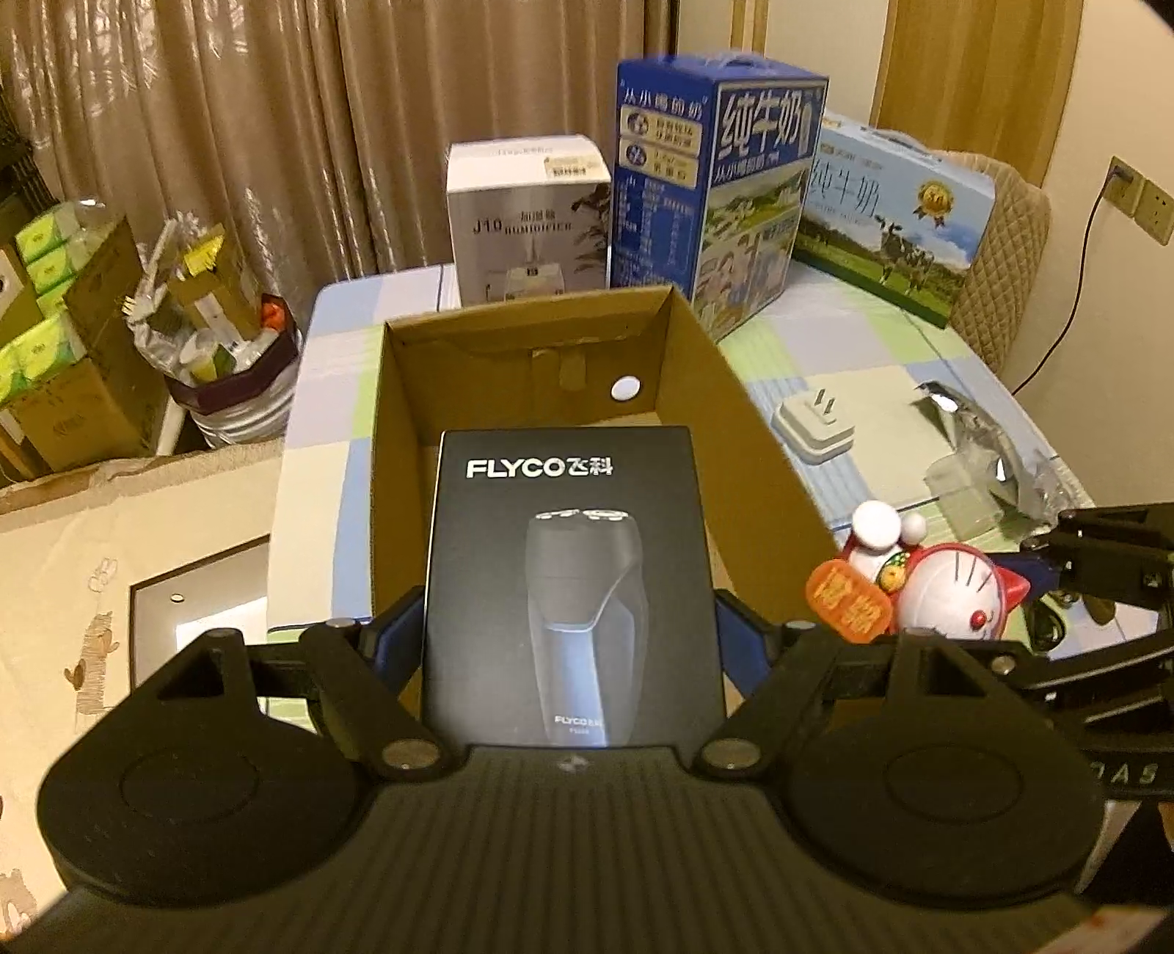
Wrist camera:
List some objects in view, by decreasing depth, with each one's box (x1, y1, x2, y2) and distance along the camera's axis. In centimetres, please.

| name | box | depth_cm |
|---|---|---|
| beige quilted chair | [939, 152, 1051, 374] | 79.7 |
| blue milk carton box | [795, 112, 995, 327] | 54.0 |
| white power adapter | [772, 389, 855, 465] | 43.5 |
| open cardboard box | [371, 287, 835, 622] | 42.1 |
| blue milk carton box | [610, 53, 828, 339] | 35.5 |
| lucky cat figurine | [809, 500, 1030, 641] | 15.0 |

